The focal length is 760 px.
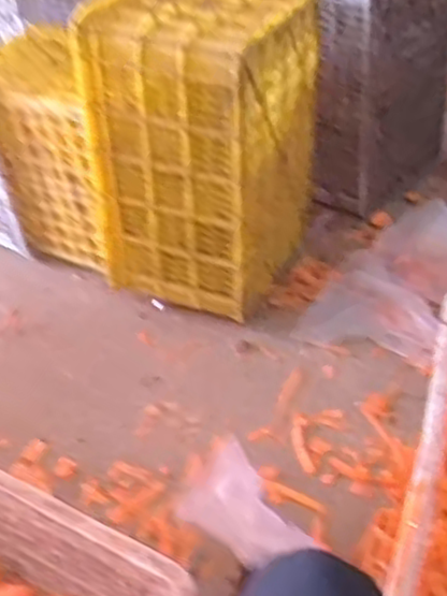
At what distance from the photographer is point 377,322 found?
1.28 meters

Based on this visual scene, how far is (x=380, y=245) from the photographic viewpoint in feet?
4.63

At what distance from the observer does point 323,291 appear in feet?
4.62

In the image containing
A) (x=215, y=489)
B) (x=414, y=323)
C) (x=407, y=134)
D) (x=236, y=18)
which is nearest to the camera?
(x=215, y=489)

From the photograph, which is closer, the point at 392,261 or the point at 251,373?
the point at 251,373

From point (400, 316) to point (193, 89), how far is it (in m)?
0.51

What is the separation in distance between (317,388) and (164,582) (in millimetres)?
584

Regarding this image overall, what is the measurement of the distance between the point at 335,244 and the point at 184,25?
58.4 centimetres

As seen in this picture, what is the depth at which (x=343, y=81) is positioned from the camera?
1396mm

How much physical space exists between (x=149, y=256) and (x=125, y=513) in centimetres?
45.9

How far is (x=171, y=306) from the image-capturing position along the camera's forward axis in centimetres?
137.0

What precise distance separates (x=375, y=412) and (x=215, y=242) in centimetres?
37.6

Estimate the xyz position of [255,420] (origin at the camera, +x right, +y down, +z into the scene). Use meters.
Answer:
(0.053, 0.195, 1.209)

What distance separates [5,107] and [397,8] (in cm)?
71.4

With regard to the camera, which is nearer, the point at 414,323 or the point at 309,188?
the point at 414,323

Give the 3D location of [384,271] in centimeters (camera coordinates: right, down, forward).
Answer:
(30.4, -5.1, 140.3)

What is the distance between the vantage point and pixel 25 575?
864 millimetres

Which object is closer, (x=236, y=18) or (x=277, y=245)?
(x=236, y=18)

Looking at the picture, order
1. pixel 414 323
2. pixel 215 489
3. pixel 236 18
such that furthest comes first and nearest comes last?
pixel 414 323 → pixel 236 18 → pixel 215 489

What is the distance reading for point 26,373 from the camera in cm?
130.7

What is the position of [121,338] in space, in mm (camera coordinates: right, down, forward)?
(-174, 71, 1346)

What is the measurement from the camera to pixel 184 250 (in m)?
1.28

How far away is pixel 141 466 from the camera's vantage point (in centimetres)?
112.2
